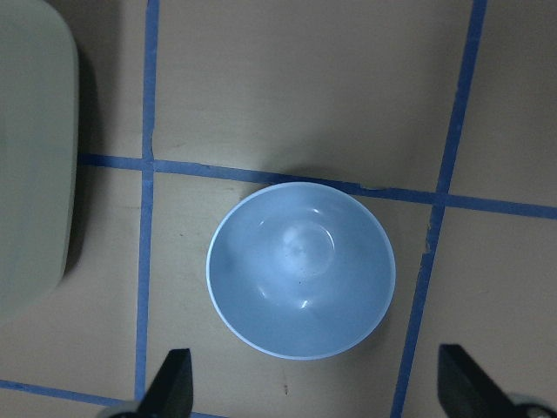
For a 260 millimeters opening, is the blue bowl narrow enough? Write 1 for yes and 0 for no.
1

